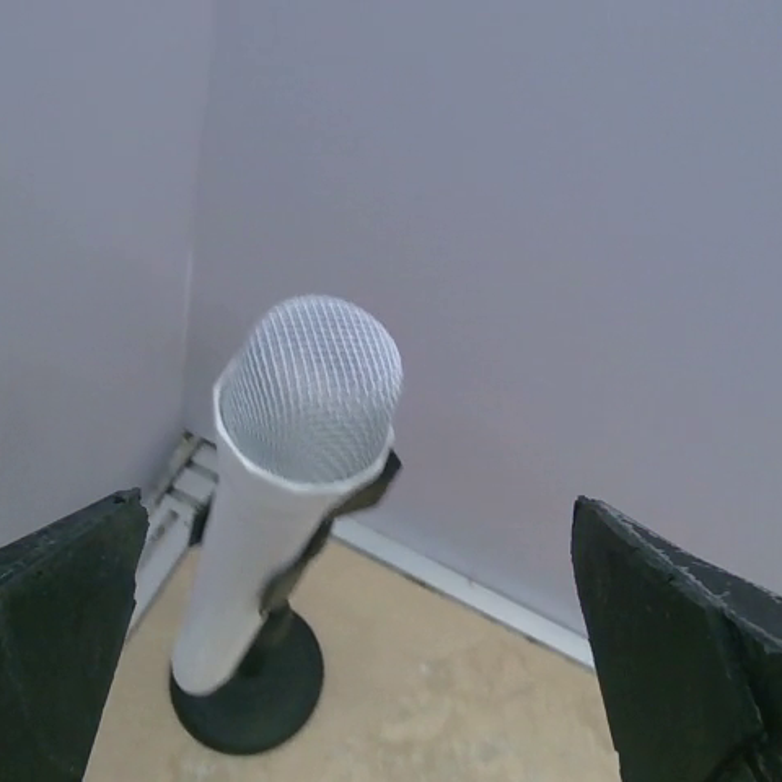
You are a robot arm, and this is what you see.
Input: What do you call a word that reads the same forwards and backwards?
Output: A palindrome
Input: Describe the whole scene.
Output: A white microphone leans in a black holder with a round base on a tan, slightly mottled surface. Plain greyish-lavender walls meet in a corner behind it, with a pale strip along the bottom. Two dark gripper fingers reach in from the left and right edges.
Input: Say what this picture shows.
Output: A white microphone with a mesh head rests in a black stand near the corner of two pale walls.
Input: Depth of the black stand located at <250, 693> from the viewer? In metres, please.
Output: 0.490m
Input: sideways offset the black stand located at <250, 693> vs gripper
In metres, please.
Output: 0.095m to the left
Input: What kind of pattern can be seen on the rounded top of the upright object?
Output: It has a fine crisscross mesh pattern.
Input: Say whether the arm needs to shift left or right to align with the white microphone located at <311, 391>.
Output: left
